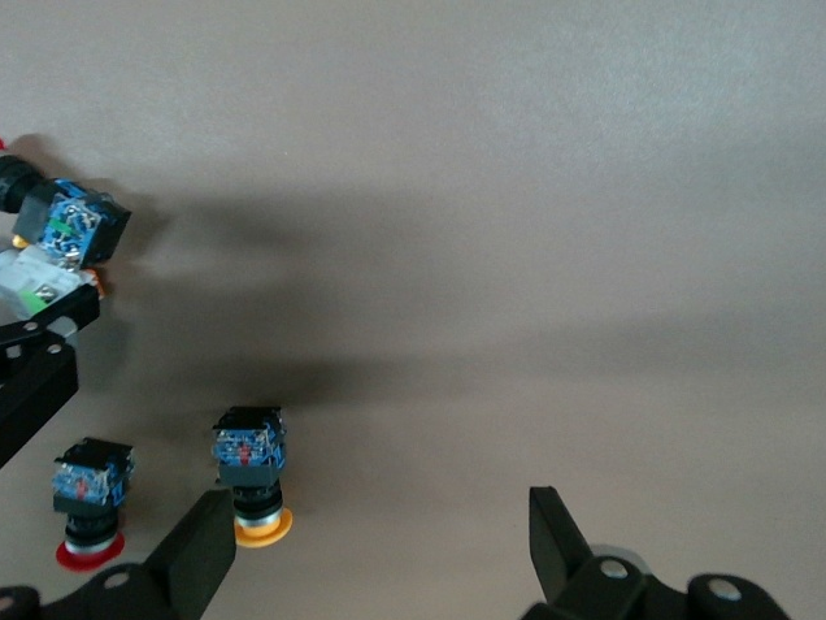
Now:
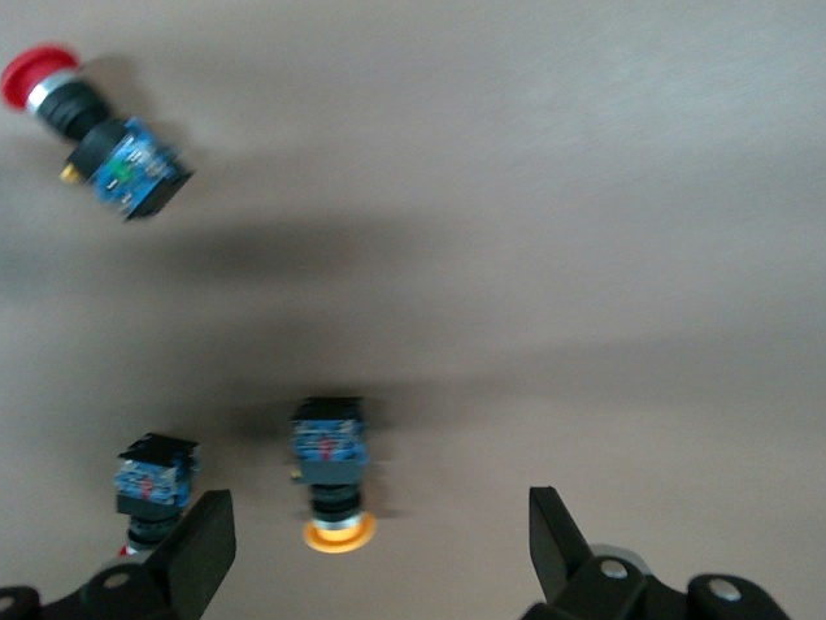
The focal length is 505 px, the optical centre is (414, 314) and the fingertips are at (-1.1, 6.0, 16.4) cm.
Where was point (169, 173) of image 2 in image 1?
[105, 216]
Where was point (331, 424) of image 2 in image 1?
[249, 433]
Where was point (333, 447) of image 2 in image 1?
[251, 453]
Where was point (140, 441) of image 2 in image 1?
[77, 445]
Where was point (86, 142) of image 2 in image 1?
[24, 208]
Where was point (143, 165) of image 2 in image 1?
[80, 216]
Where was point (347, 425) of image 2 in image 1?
[263, 434]
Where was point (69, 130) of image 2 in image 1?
[8, 203]
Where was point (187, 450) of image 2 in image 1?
[123, 453]
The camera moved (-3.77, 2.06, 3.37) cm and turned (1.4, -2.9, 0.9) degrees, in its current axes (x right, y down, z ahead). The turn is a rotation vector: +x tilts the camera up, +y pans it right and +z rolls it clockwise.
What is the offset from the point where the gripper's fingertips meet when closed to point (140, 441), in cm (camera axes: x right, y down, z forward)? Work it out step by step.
In image 1: (77, 445)
Lens distortion: small, but the parallax is too slight for a reliable depth
Estimated depth ≈ 29.6 cm
Right of the camera ≈ -16.2 cm
Down from the camera ≈ 7.5 cm
Offset = (right, down, depth) - fingertips = (-16.2, 7.5, 29.6) - (-1.1, 6.0, 16.4) = (-15.1, 1.5, 13.2) cm
If I closed now, would that point be between the fingertips? no
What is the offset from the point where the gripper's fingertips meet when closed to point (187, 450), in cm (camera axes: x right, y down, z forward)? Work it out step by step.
In image 1: (123, 453)
Lens distortion: small, but the parallax is too slight for a reliable depth
Estimated depth ≈ 29.7 cm
Right of the camera ≈ -13.5 cm
Down from the camera ≈ 8.1 cm
Offset = (right, down, depth) - fingertips = (-13.5, 8.1, 29.7) - (-1.1, 6.0, 16.4) = (-12.4, 2.1, 13.3) cm
If I closed now, would that point be between the fingertips? no
